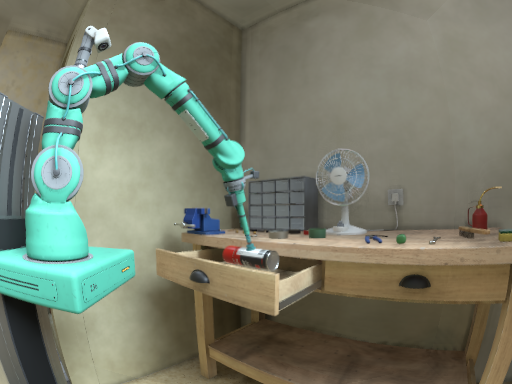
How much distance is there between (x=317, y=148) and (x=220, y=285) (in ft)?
3.408

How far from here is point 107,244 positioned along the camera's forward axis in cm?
108.4

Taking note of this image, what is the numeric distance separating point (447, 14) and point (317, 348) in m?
2.060

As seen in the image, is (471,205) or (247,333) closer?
(471,205)

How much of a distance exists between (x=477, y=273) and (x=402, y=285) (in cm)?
24.3

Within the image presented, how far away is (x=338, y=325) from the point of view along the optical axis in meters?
1.313

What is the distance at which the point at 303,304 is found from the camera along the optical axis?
1475mm

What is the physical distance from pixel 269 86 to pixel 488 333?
2.099 m

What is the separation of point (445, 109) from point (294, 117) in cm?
94.1

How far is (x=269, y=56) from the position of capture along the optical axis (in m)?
1.760

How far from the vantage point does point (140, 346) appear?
3.732 feet

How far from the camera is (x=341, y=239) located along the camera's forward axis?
0.912 m

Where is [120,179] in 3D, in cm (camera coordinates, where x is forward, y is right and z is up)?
(116.3, -68.9, 6.4)

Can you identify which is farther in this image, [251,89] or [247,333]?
[251,89]

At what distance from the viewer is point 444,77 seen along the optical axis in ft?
3.267

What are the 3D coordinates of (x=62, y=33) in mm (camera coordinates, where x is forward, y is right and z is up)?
(1552, -1816, 1488)

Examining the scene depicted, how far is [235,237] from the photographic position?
3.478 feet

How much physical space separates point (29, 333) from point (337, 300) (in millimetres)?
1451

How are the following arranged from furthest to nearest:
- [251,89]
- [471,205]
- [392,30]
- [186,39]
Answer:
[251,89], [186,39], [392,30], [471,205]

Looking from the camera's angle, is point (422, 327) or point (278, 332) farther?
point (278, 332)

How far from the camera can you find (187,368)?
4.155ft

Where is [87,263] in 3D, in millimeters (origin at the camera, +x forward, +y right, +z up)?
(407, -330, -140)

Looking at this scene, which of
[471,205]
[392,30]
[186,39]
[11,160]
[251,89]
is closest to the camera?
[11,160]
